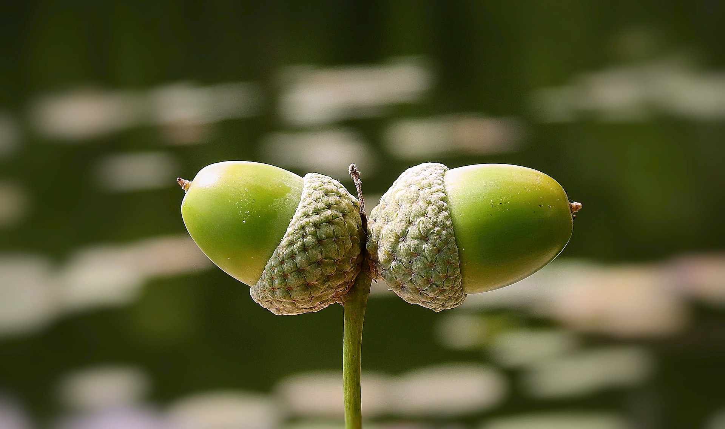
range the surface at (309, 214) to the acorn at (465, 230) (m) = 0.02
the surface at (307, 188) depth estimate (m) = 0.07
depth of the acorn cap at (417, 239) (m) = 0.07
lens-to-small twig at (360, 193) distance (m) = 0.08
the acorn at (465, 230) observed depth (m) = 0.07
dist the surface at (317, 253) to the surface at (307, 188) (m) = 0.01
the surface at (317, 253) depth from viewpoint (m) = 0.07
